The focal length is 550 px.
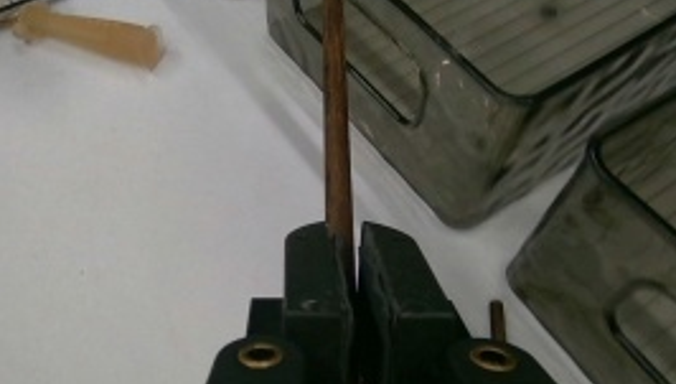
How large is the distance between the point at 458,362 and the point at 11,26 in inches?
12.22

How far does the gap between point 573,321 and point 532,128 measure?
6.5 cm

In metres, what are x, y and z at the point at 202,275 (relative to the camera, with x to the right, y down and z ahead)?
(-0.054, 0.033, 0.212)

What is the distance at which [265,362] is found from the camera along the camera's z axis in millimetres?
65

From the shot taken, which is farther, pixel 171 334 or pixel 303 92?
pixel 303 92

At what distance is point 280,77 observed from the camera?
0.891 feet

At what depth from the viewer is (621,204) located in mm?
149

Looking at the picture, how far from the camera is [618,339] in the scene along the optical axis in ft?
0.56

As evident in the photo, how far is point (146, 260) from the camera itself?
21.5 cm

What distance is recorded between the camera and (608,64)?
17.7 centimetres

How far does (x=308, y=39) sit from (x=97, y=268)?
0.441 feet

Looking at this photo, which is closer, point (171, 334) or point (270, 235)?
point (171, 334)

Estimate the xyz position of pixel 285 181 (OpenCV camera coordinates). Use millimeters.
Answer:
(-23, -4, 237)

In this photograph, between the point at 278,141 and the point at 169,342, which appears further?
the point at 278,141

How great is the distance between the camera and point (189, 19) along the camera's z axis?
0.29 m

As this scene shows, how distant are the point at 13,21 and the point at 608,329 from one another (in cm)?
30.8

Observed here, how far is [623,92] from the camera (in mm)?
209

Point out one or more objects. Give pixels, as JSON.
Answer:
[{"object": "thin brown chopstick", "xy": [336, 75]}]
